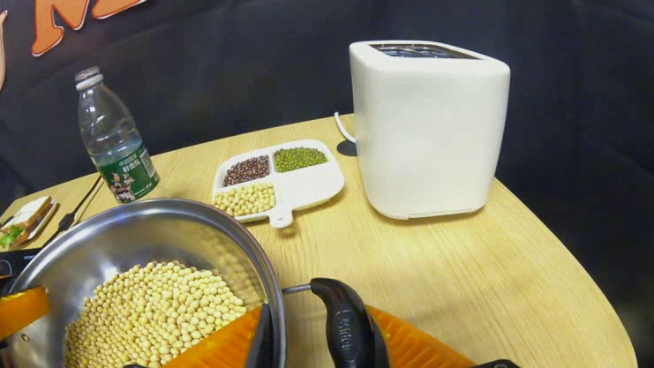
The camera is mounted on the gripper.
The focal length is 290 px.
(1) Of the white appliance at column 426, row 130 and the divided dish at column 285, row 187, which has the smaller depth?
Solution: the white appliance
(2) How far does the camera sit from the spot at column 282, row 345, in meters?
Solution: ~0.101 meters
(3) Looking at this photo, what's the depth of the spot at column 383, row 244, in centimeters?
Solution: ~23.2 centimeters
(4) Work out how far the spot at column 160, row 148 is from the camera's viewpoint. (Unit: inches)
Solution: ~21.7 inches
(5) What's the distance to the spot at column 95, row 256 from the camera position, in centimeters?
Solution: ~18.9 centimeters
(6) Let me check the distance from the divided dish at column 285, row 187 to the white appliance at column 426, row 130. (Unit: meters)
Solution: ~0.170 meters
